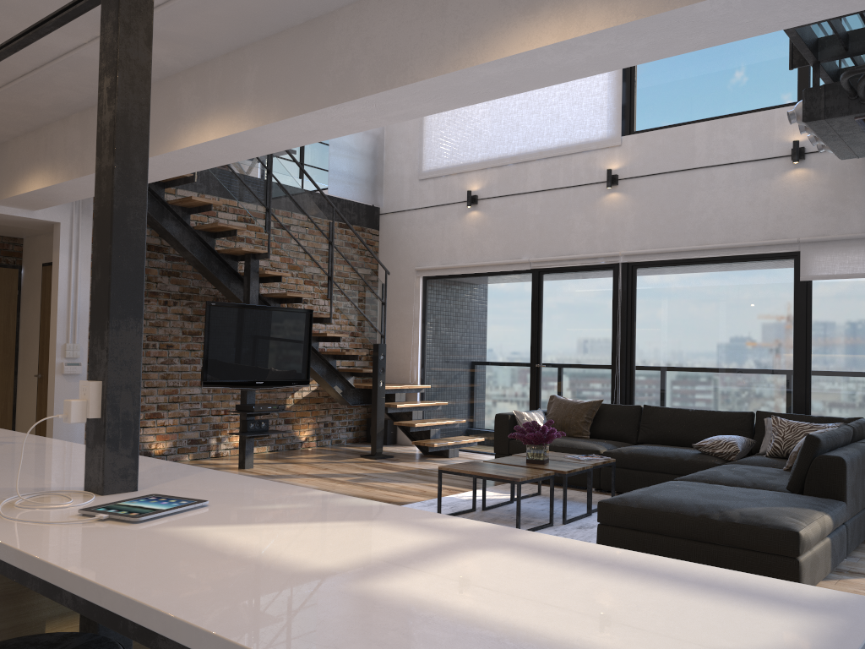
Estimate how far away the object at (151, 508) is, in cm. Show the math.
Endpoints: (79, 512), (208, 501)
True size ≈ 30.5 cm
Size in the image = √((208 − 79)² + (512 − 501)²) = 129 px
Focal length ≈ 750 px
Depth = focal length × true size ÷ size in the image = 750 × 30.5 ÷ 129 = 177.3 cm
